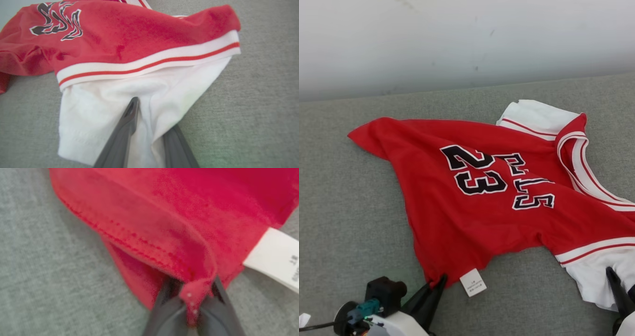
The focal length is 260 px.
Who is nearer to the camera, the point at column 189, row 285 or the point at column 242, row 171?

the point at column 189, row 285

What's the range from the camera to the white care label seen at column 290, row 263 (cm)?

9.6 centimetres

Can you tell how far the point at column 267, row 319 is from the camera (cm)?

9.9 centimetres

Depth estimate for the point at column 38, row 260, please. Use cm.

9.3 centimetres

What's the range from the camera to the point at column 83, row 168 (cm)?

9.9 centimetres

